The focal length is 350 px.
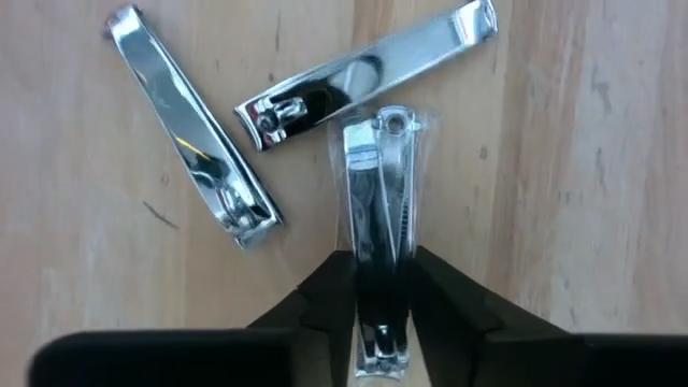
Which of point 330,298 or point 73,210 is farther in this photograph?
point 73,210

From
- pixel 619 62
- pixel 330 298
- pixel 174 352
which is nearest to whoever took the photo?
pixel 174 352

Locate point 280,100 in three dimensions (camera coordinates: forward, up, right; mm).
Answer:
(88, 24, -17)

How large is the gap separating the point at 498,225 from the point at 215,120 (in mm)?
83

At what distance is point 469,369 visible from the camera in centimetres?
6.4

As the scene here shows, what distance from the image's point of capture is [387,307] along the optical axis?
0.299 feet

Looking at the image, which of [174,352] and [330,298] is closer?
[174,352]

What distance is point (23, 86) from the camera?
0.097 m

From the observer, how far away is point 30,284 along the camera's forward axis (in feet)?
0.345

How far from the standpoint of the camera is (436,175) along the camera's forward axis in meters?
0.097

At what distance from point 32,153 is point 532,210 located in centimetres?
14.3

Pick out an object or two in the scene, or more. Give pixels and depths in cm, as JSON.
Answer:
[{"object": "wrapped nail clipper", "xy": [378, 204], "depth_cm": 8.8}]

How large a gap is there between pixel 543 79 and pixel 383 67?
0.044 m

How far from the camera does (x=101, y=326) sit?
0.105 meters

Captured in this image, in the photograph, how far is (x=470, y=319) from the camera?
0.207 ft

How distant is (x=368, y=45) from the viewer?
94 mm

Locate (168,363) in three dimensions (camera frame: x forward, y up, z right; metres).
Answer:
(0.036, -0.018, -0.019)

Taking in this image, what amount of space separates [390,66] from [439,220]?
0.043m
